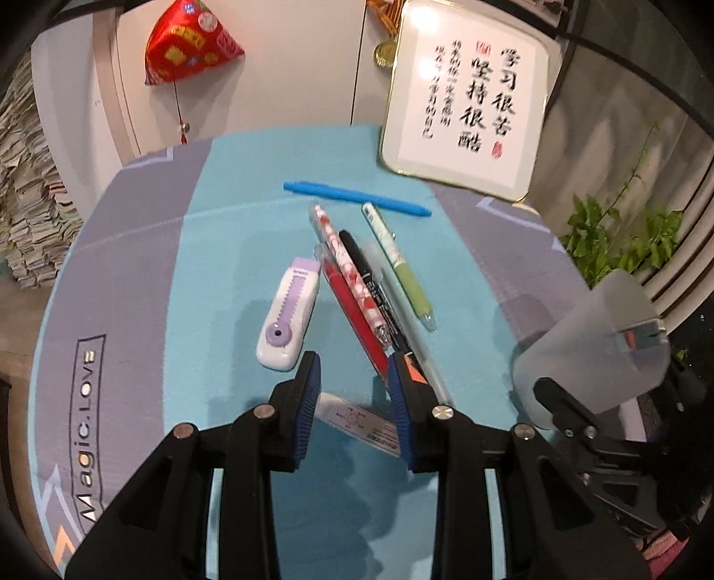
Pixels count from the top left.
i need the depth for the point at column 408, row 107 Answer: Its depth is about 24.7 cm.
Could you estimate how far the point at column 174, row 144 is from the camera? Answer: Looks like 45.9 cm.
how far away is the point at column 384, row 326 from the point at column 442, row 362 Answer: It comes to 4.6 cm.
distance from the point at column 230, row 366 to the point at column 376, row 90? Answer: Around 58.8 cm, point to point.
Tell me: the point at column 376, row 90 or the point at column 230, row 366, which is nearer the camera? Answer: The point at column 230, row 366 is nearer the lens.
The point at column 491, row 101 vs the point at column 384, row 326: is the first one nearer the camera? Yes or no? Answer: no
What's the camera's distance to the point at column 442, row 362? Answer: It's roughly 16.9 cm from the lens.
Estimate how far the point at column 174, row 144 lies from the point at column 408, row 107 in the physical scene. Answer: 54.4 cm
